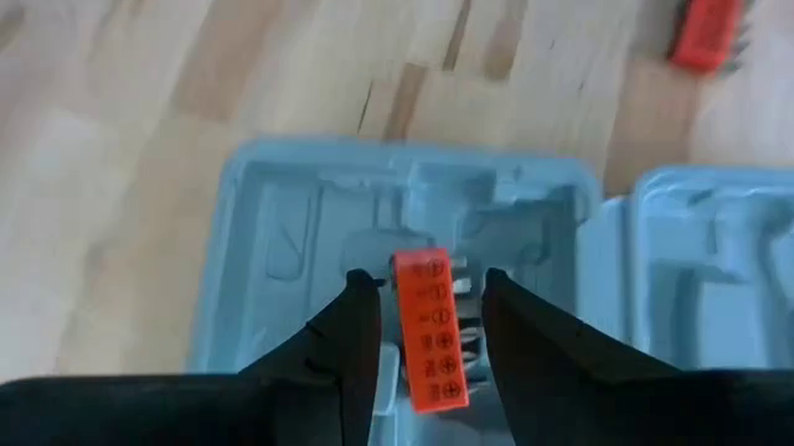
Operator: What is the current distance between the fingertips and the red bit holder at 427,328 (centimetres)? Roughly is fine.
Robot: Something like 2 centimetres.
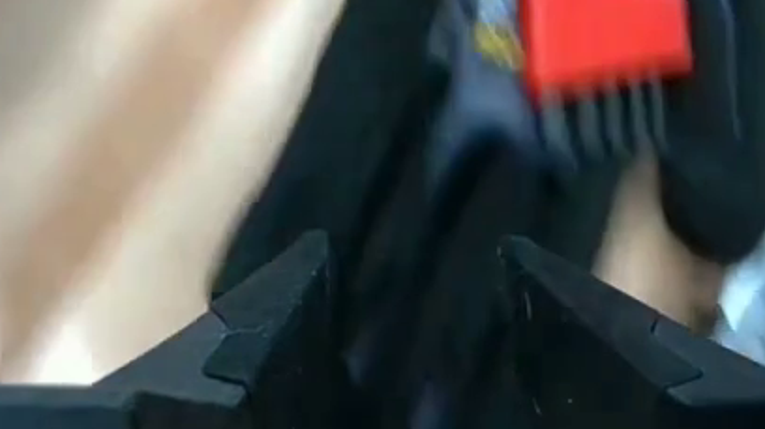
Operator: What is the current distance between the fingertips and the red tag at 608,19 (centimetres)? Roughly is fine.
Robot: Something like 6 centimetres.
